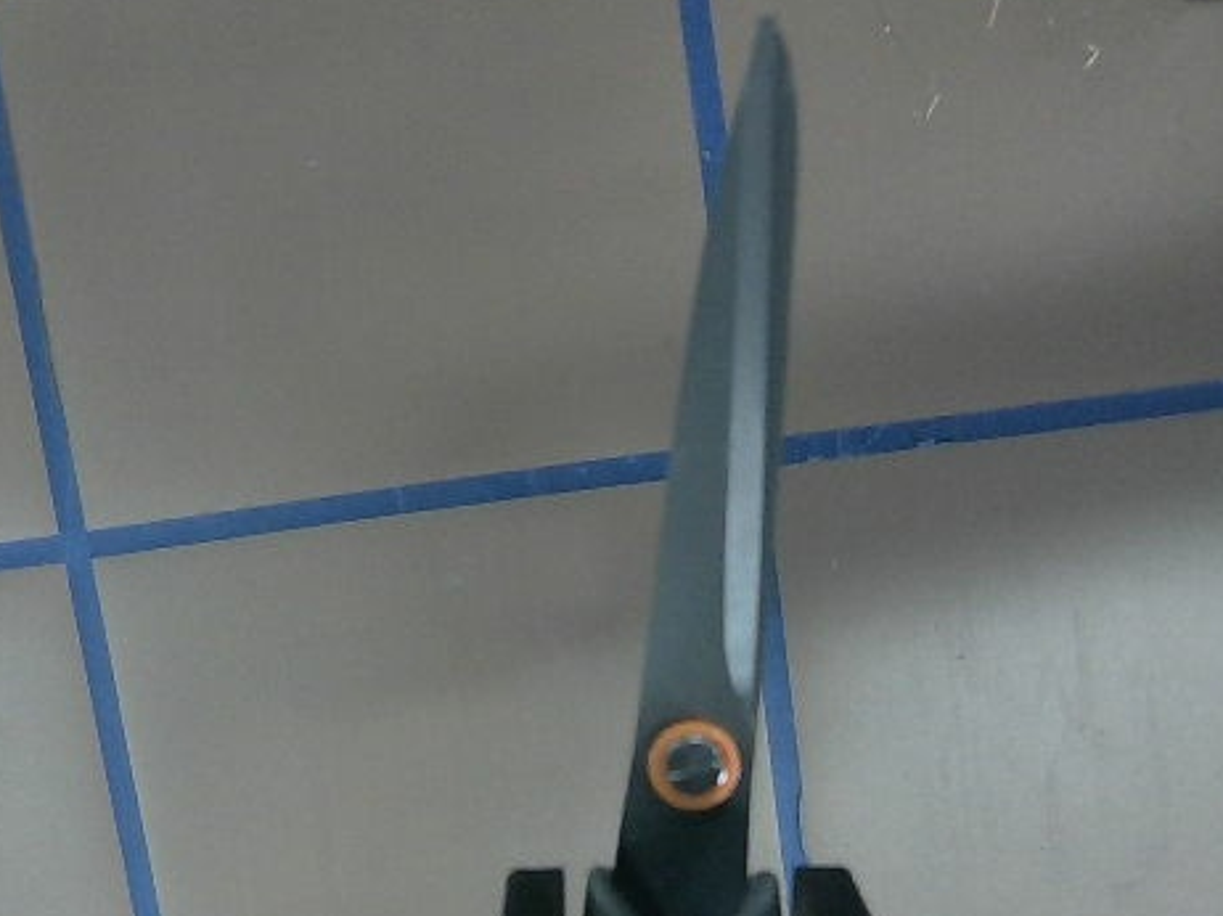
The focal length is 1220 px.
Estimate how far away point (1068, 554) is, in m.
0.42
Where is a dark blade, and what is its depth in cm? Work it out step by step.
Location: (684, 859)
Endpoints: (671, 482), (771, 490)
Size in pixels = √((771 - 671)² + (490 - 482)²) = 100 px
Physical size ≈ 1.1 cm
Distance from the camera = focal length × physical size / size in pixels = 1220 × 1.1 / 100 = 13.4 cm
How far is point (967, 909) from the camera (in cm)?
43.1
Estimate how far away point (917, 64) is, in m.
0.40
